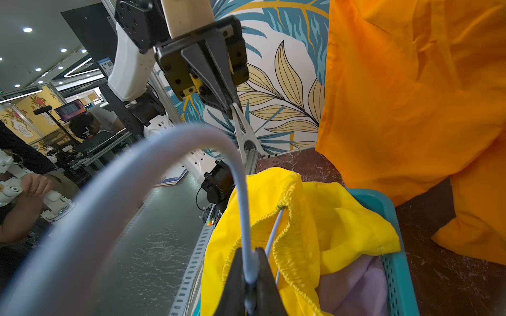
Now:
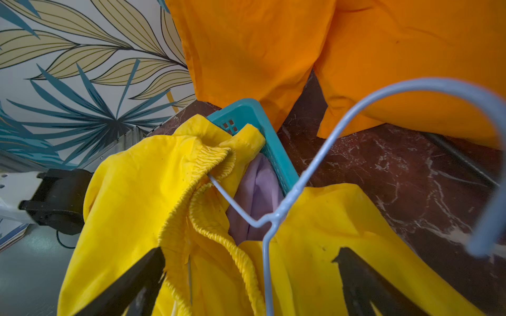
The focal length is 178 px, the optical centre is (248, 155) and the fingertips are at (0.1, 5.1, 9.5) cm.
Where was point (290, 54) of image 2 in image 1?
[425, 156]
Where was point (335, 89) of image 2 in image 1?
[470, 207]
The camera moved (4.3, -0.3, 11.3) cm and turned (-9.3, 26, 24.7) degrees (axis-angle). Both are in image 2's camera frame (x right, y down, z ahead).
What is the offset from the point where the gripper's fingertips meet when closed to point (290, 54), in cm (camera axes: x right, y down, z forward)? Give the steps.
Match in image 1: (425, 156)
Lens distortion: small, but non-square pixels can throw off triangulation
Depth ≈ 27.1 cm
Right of the camera ≈ 6.3 cm
Down from the camera ≈ -14.3 cm
From the fingertips = (right, down, depth) - fingertips = (6.3, -14.3, 27.1) - (0.1, 5.1, 9.5) = (6.2, -19.4, 17.6) cm
Would the fingertips close on that exact spot? no
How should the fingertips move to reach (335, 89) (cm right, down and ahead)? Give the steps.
Match in image 1: (470, 207)
Lens distortion: small, but non-square pixels can throw off triangulation
Depth ≈ 26.4 cm
Right of the camera ≈ 12.9 cm
Down from the camera ≈ -9.2 cm
From the fingertips = (right, down, depth) - fingertips = (12.9, -9.2, 26.4) - (0.1, 5.1, 9.5) = (12.8, -14.3, 16.9) cm
Would the fingertips close on that exact spot? no
